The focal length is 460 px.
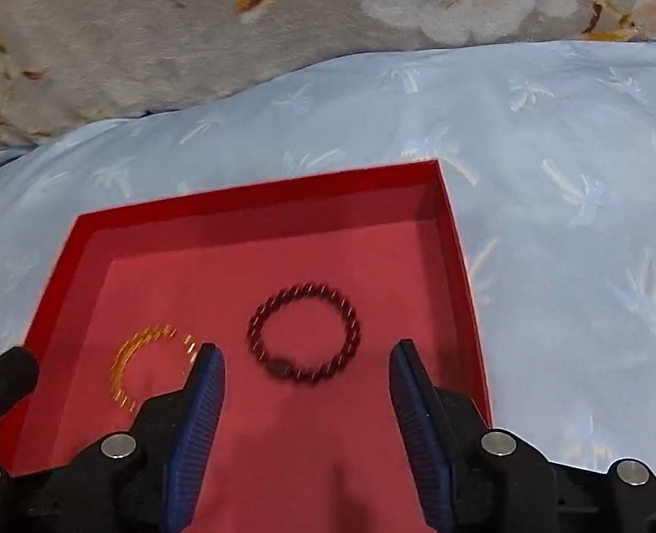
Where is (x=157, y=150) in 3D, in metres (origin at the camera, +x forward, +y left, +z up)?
(0.372, 0.146, 0.099)

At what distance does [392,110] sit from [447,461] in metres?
0.280

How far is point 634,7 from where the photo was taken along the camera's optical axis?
307 mm

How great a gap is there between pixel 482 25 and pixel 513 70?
69mm

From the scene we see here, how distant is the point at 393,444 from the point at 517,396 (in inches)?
2.52

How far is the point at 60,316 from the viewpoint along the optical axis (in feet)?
0.847

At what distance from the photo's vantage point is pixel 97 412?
0.801 ft

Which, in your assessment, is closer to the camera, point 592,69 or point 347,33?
point 592,69

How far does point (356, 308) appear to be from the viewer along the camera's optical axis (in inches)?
10.22

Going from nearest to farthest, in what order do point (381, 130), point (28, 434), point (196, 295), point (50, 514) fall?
1. point (50, 514)
2. point (28, 434)
3. point (196, 295)
4. point (381, 130)

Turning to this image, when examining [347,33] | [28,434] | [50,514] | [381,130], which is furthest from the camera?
[347,33]

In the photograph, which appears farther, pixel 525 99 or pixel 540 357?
pixel 525 99

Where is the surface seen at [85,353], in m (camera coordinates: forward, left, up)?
(0.272, 0.157, -0.059)

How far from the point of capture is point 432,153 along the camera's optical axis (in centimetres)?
29.3

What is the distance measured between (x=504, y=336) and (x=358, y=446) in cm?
9.3

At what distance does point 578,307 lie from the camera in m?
0.228

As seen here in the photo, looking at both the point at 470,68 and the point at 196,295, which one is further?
the point at 470,68

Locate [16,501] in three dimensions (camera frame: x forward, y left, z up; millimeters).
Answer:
(64, 57, -44)

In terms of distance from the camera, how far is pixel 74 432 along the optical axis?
237mm

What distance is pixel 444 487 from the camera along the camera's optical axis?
0.240 feet

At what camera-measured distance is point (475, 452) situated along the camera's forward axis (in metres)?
0.077

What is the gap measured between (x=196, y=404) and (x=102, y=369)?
207 millimetres

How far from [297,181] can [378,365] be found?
4.43 inches
